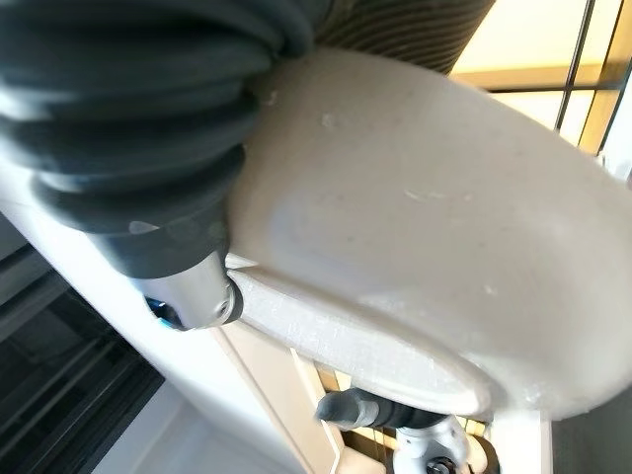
(1) What's the distance from my viewpoint to the spot at [179, 21]?
Solution: 5.2 centimetres.
(2) What's the distance from my viewpoint to the spot at [515, 198]?
Solution: 9.5 centimetres.
(3) What's the distance from my viewpoint to the spot at [430, 19]?
Solution: 8.3 centimetres.
(4) What's the distance from my viewpoint to the spot at [566, 389]?
Solution: 12.2 centimetres.
(5) What's the distance from my viewpoint to the spot at [414, 157]?
Solution: 9.9 centimetres.
(6) What's the distance from my viewpoint to the spot at [423, 362]?
Solution: 16.4 centimetres.
(7) What's the z-distance of the spot at [329, 120] from the camera?
Solution: 10.6 centimetres.
